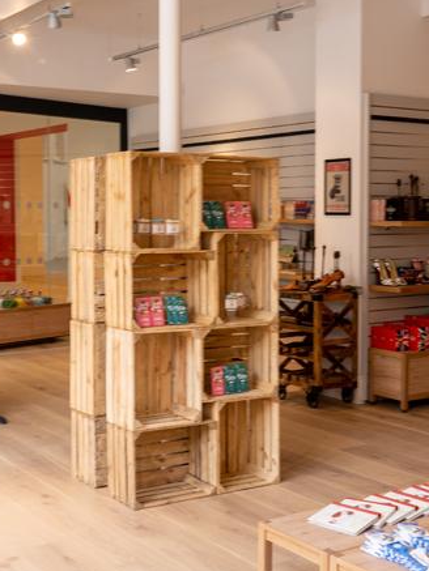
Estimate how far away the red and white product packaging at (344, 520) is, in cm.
361.5
